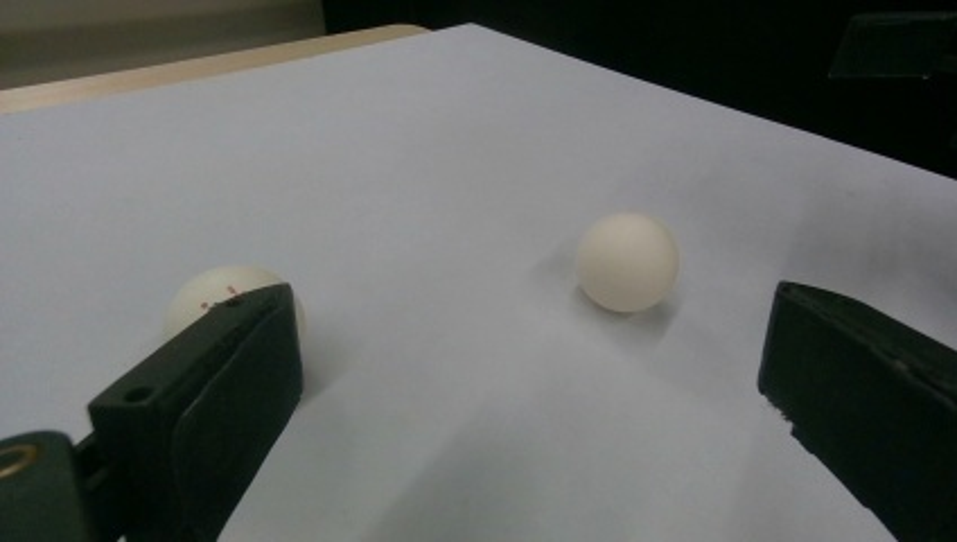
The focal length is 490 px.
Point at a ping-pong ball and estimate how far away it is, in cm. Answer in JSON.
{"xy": [626, 265], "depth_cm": 18.1}
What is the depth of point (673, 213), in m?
0.268
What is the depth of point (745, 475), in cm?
15.4
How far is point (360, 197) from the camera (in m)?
0.251
